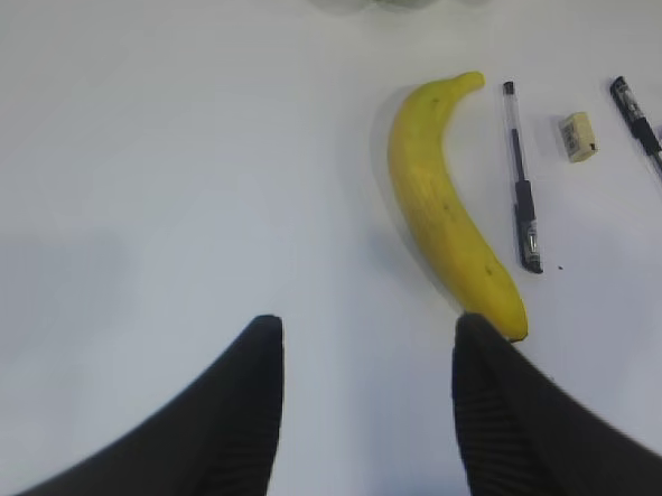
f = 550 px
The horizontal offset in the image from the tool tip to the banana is 56 mm to the right.
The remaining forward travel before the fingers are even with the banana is 218 mm.
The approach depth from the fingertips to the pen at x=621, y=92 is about 345 mm.
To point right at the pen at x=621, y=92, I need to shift 204 mm to the right and 1 mm up.
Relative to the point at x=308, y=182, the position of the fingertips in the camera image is lower.
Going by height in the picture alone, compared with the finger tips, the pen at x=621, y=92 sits higher.
